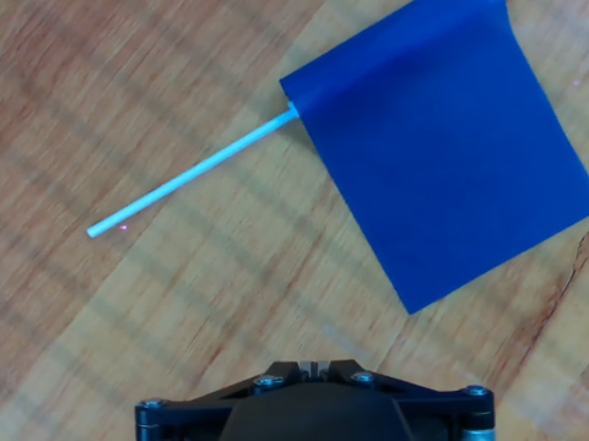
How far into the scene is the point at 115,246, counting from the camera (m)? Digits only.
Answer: 0.355
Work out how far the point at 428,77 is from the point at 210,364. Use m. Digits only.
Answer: 0.227
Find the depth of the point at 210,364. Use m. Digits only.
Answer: 0.356
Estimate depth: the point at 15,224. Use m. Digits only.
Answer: 0.356
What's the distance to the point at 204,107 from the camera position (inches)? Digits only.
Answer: 13.7
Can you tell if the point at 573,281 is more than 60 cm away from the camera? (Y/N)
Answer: N.
